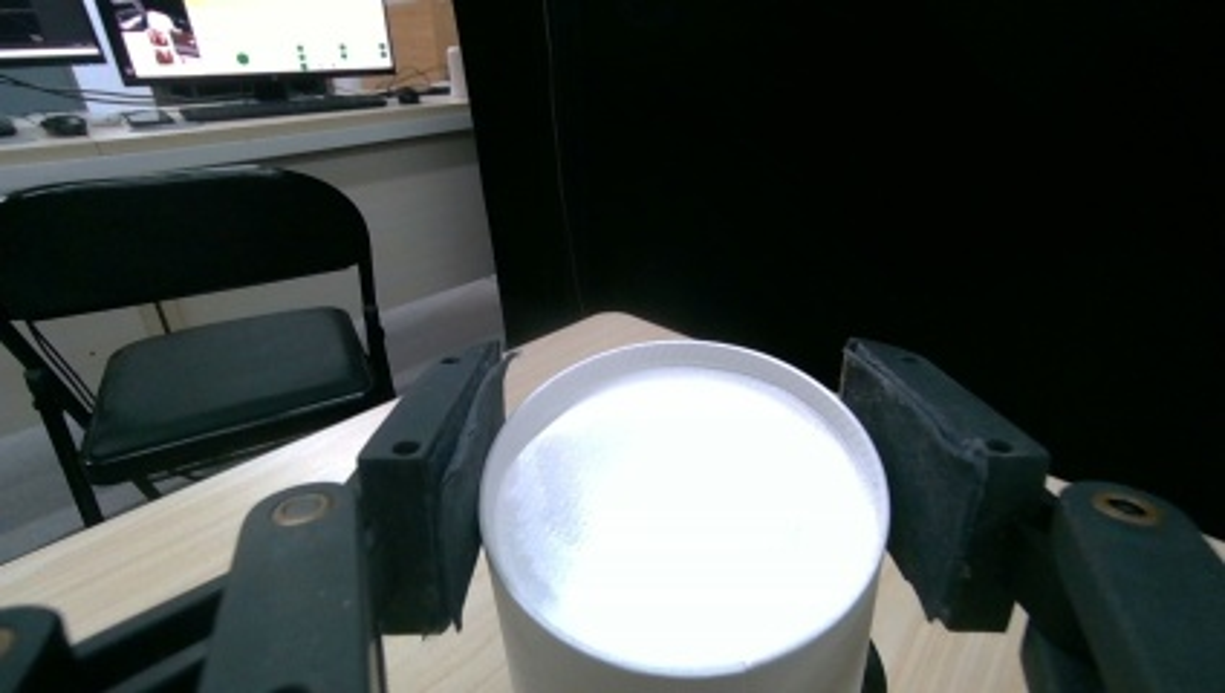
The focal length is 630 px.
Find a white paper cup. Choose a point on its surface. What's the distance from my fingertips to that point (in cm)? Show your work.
Where the fingertips would meet: at (666, 388), depth ~ 11.4 cm
White paper cup: at (686, 495), depth ~ 8.2 cm
Ahead = object depth - fingertip depth = 8.2 - 11.4 = -3.2 cm
Right of the fingertips ~ 0.0 cm
Down from the fingertips ~ 1.2 cm
Straight-line distance = sqrt(ahead**2 + right**2 + down**2) = sqrt((-3.2)**2 + 0.0**2 + 1.2**2) = 3.4 cm
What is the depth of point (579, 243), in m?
1.526
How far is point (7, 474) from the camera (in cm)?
115.9
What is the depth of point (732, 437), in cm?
8.9
